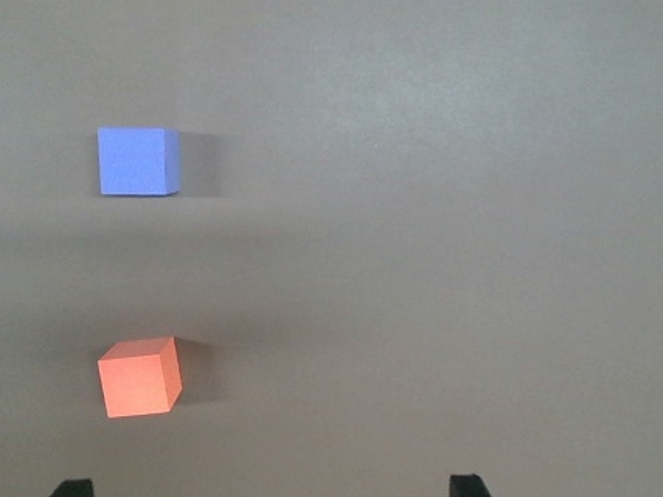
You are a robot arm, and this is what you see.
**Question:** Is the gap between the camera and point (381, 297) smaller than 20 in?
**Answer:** No.

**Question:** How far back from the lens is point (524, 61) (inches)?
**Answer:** 23.3

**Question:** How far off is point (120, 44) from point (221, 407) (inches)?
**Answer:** 15.2

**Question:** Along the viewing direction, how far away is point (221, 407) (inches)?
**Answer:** 25.5

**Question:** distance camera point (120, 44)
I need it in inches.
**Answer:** 22.8

